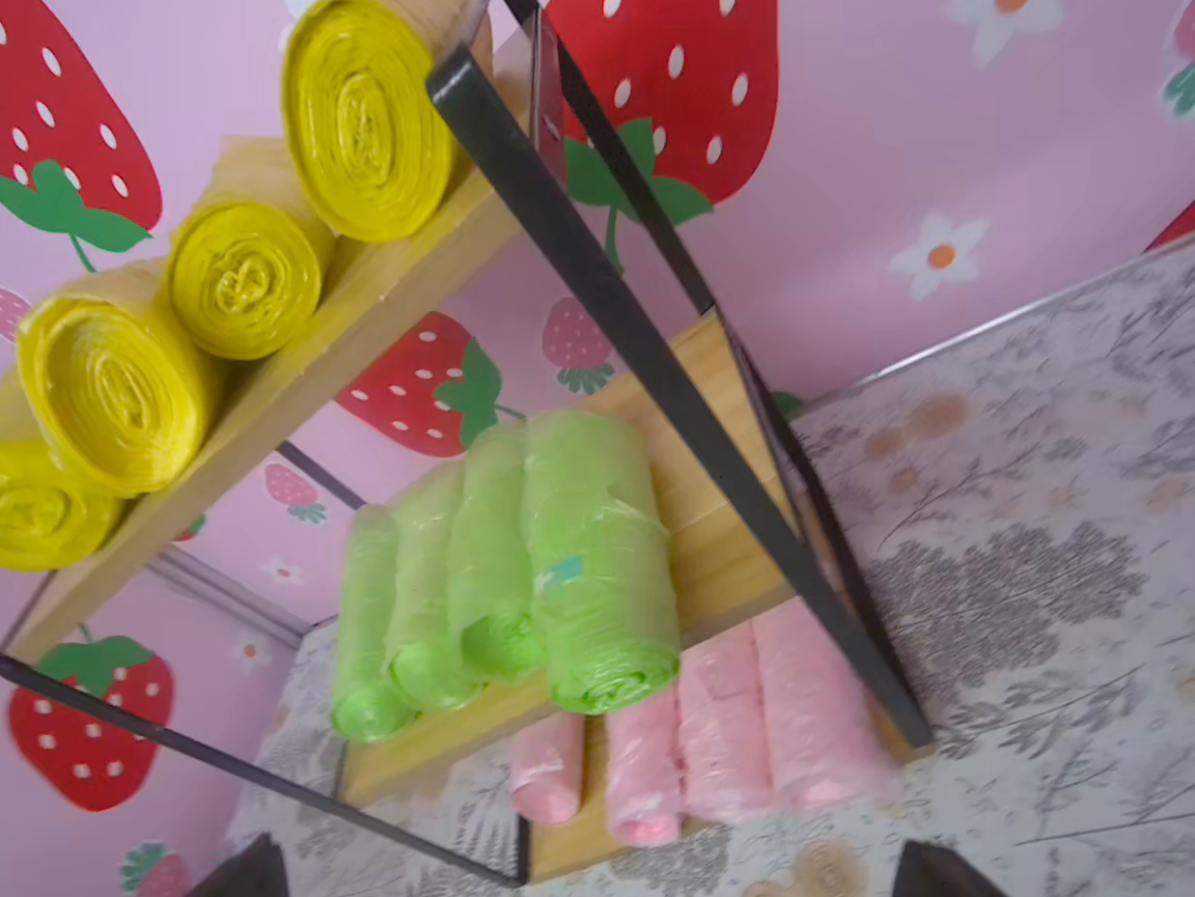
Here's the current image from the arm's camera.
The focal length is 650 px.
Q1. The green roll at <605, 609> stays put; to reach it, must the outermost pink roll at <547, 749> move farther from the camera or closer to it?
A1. Closer

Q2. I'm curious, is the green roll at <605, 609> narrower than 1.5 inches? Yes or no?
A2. No

